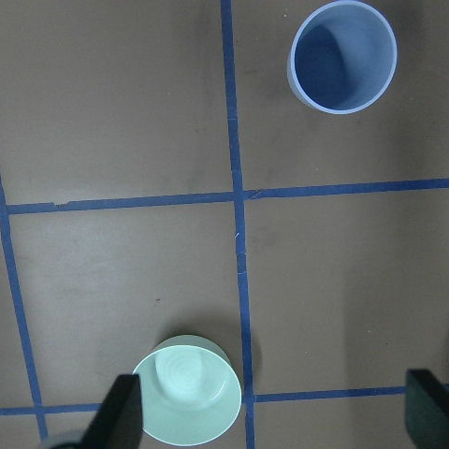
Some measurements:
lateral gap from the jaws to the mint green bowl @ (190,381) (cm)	7 to the left
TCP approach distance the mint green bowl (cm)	32
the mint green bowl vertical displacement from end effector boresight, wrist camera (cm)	16 down
